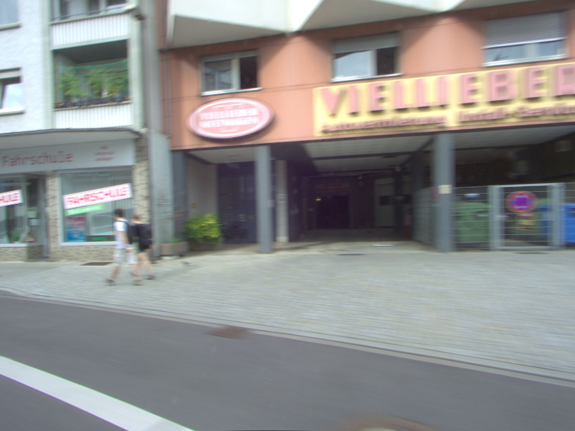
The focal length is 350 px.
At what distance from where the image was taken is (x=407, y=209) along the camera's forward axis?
2280 cm

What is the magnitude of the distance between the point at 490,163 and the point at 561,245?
30.0 ft

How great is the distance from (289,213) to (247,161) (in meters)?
2.93

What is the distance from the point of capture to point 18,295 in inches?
293

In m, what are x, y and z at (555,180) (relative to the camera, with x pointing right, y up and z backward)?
(9.30, 1.16, -12.90)

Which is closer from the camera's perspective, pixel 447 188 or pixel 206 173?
pixel 447 188

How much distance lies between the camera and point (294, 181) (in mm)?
18044

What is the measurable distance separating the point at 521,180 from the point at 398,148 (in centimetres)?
651

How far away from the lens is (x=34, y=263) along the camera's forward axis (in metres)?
11.2

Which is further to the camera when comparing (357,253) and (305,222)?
(305,222)

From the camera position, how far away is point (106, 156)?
1107cm

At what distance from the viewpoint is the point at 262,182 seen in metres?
11.8

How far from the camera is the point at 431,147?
13.8 meters

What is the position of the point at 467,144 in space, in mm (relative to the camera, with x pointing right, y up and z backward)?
(6604, 2518, -13459)

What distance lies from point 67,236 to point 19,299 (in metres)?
4.82

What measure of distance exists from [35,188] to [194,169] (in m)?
5.90

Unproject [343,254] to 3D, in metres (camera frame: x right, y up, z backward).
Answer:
(1.77, -1.17, -11.28)

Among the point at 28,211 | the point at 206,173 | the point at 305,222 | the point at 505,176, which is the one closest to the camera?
the point at 28,211

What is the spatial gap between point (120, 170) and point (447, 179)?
10.2m

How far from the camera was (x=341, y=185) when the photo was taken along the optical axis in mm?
25868

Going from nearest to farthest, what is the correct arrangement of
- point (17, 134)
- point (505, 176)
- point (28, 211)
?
1. point (17, 134)
2. point (28, 211)
3. point (505, 176)

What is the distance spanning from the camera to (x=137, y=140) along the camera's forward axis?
10.9 meters

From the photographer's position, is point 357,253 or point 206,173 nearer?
point 357,253
